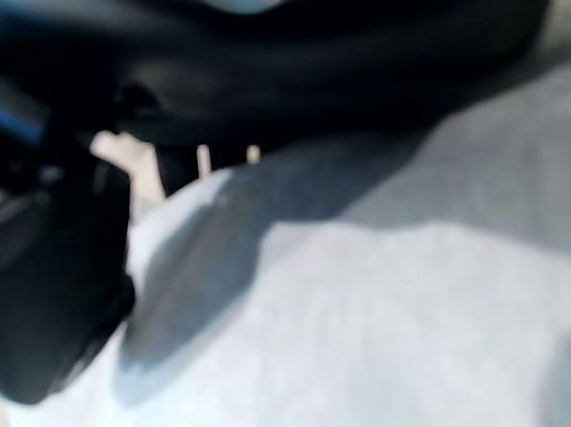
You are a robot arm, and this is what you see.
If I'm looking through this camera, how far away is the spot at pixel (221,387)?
7.4 centimetres
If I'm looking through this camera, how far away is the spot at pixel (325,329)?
7.0 centimetres
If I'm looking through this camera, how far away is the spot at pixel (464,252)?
6.3 centimetres
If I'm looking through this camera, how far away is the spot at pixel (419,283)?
6.4 centimetres
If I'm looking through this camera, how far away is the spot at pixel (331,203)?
7.5 centimetres
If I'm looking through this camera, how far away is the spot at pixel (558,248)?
5.5 centimetres
